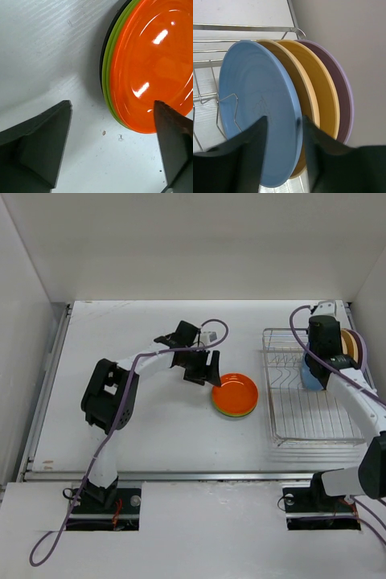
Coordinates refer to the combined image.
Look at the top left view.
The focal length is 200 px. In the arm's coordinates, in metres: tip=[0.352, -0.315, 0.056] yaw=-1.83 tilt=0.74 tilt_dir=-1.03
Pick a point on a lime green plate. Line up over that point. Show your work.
Lime green plate: at (107, 79)
Going straight down, the gripper lands at: (100, 96)
Error right in the picture: about 0.003 m
Error up in the picture: about 0.015 m
Picture right, in the arm's axes = (cos(yaw), sin(yaw)) = (cos(-1.83), sin(-1.83)) = (-0.256, -0.967)
Picture up, in the arm's axes = (-sin(yaw), cos(yaw)) = (0.967, -0.256)
Move = error right * picture right + error up * picture up = 0.003 * (-0.256, -0.967) + 0.015 * (0.967, -0.256) = (0.014, -0.007) m
Target = tip + move = (0.352, -0.315) + (0.014, -0.007) = (0.366, -0.322) m
Distance to move = sqrt(0.014^2 + (-0.007)^2) = 0.016 m
Already lined up (within 0.02 m)? 0.016 < 0.02, so yes
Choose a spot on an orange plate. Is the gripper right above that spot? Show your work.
Orange plate: at (167, 50)
Going straight down, the gripper lands at: (100, 96)
Error right in the picture: about 0.083 m
Error up in the picture: about 0.025 m
Picture right, in the arm's axes = (cos(yaw), sin(yaw)) = (cos(-1.83), sin(-1.83)) = (-0.256, -0.967)
Picture up, in the arm's axes = (-sin(yaw), cos(yaw)) = (0.967, -0.256)
Move = error right * picture right + error up * picture up = 0.083 * (-0.256, -0.967) + 0.025 * (0.967, -0.256) = (0.003, -0.087) m
Target = tip + move = (0.352, -0.315) + (0.003, -0.087) = (0.355, -0.402) m
Distance to move = sqrt(0.003^2 + (-0.087)^2) = 0.087 m
Lined up (within 0.02 m)? 0.087 >= 0.02, so no
